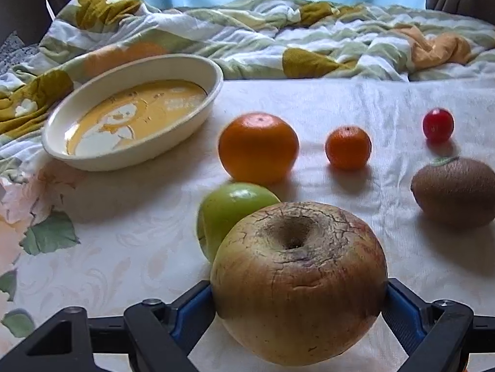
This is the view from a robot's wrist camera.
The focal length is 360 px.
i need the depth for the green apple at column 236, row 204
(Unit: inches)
Approx. 7.7in
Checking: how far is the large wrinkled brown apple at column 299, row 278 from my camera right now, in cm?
Approx. 11.5cm
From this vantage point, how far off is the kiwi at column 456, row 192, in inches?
Approx. 8.4in
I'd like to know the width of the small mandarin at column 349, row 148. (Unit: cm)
Approx. 3.5cm
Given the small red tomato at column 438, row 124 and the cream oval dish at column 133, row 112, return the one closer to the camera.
The small red tomato
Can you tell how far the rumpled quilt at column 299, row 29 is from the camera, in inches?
Approx. 40.3in
